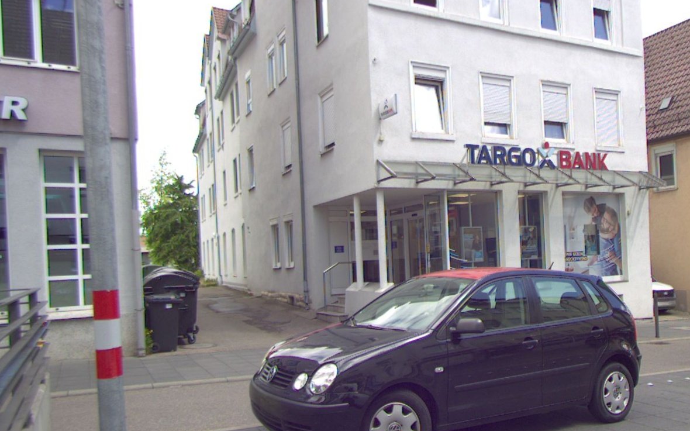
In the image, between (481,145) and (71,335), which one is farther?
(481,145)

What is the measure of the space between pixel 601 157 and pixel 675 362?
891 cm

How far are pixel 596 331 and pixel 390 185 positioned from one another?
358 inches

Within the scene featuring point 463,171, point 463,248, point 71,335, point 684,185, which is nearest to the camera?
point 71,335

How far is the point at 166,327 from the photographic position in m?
11.6

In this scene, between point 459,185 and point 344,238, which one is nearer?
point 459,185

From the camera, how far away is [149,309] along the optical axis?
11.5m

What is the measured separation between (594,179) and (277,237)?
10484mm

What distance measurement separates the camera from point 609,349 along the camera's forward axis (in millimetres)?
5417

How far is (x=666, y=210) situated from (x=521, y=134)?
9.08 m

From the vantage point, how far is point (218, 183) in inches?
1305

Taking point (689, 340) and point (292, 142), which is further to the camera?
point (292, 142)

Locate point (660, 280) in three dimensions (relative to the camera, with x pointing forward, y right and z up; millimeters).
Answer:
(18878, 11012, -2165)

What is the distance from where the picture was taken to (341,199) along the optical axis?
17.4m

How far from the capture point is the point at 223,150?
3069 centimetres

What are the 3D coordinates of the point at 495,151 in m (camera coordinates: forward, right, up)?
(13.85, 3.69, 1.51)

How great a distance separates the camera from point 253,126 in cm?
2234

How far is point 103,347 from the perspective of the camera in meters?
10.9

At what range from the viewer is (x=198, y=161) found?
43.9 metres

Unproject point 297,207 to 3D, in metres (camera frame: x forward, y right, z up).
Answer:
(18.05, -1.41, 0.23)

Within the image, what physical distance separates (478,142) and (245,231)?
502 inches

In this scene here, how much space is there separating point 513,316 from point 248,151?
774 inches

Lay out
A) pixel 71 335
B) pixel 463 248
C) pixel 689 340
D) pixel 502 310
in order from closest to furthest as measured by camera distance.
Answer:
pixel 502 310 → pixel 71 335 → pixel 689 340 → pixel 463 248
